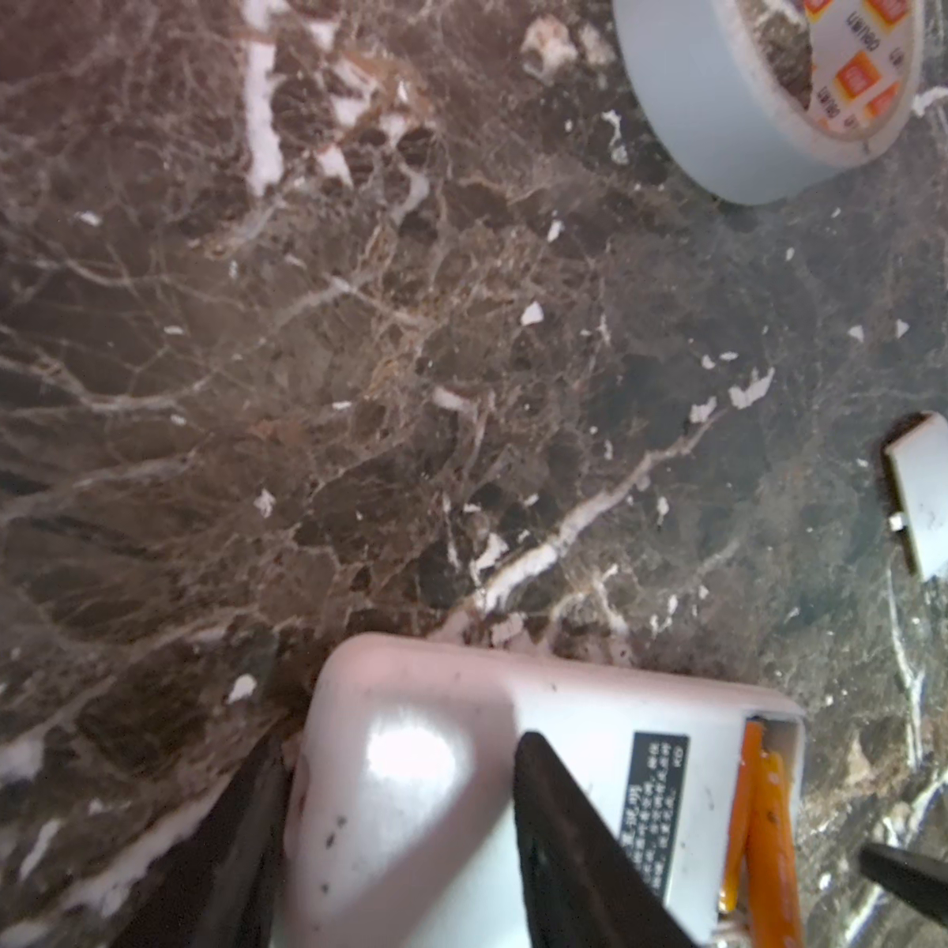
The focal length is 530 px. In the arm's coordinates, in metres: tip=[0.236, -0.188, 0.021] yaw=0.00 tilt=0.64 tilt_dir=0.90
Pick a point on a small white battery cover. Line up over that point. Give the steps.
Small white battery cover: pixel (925, 452)
Where the gripper would land: (390, 765)
Gap right in the picture ≈ 0.206 m
Gap up in the picture ≈ 0.054 m
Picture right, in the arm's axes = (cos(yaw), sin(yaw)) = (cos(0.00), sin(0.00)) = (1.000, 0.000)
Picture up, in the arm's axes = (-sin(yaw), cos(yaw)) = (0.000, 1.000)
Move = gap right × picture right + gap up × picture up = 0.206 × (1.000, 0.000) + 0.054 × (0.000, 1.000) = (0.206, 0.054) m
New position = tip + move = (0.236, -0.188) + (0.206, 0.054) = (0.442, -0.134) m
Distance to move = √(0.206² + 0.054²) = 0.213 m
Lined up to begin with (within 0.02 m)? 0.213 ≥ 0.02, so no
